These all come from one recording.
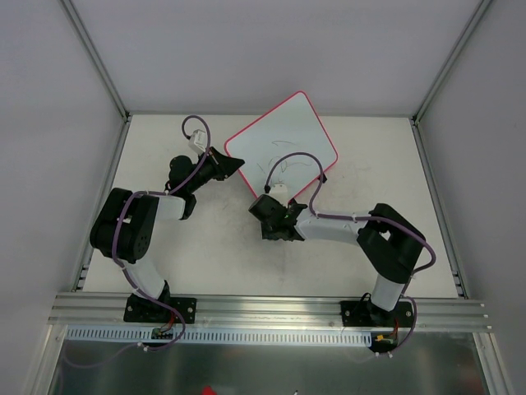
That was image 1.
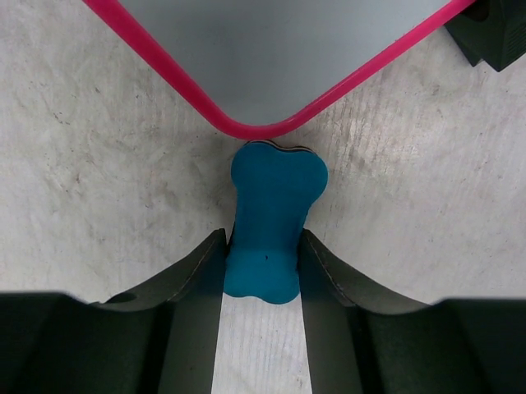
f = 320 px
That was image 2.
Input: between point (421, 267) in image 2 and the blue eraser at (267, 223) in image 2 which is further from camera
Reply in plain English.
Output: Of the pair point (421, 267) in image 2 and the blue eraser at (267, 223) in image 2, the one farther out is point (421, 267) in image 2.
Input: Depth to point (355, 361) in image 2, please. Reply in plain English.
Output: From the look of it, point (355, 361) in image 2 is 6.0 cm from the camera.
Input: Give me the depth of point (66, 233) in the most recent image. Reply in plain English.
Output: Measured from the camera, point (66, 233) in the most recent image is 16.5 cm away.
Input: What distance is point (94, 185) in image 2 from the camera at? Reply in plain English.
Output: The depth at point (94, 185) in image 2 is 15.7 cm.
